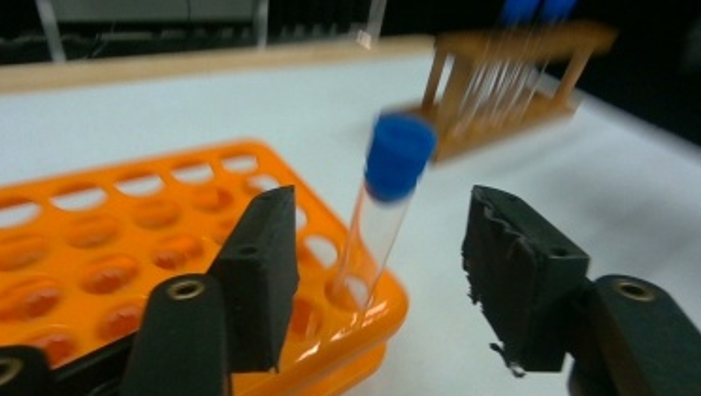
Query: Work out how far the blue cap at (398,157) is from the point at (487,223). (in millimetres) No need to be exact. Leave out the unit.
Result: 26
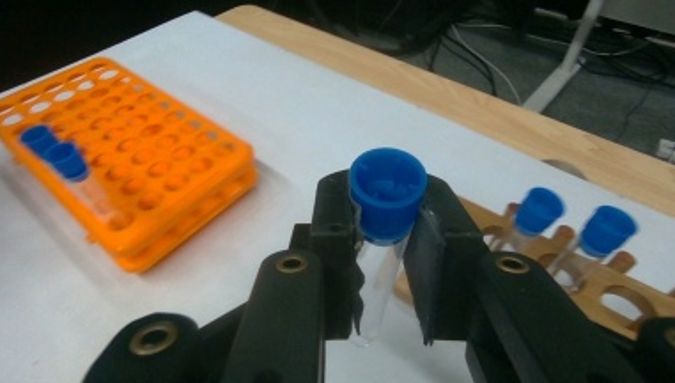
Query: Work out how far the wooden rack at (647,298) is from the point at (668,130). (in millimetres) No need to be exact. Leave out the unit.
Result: 1528
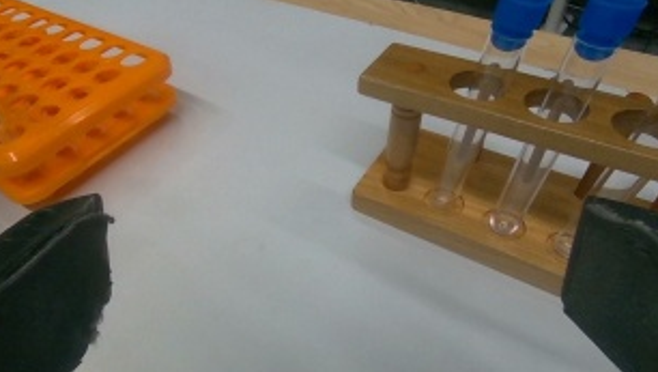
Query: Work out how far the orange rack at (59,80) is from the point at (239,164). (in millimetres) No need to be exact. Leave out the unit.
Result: 125
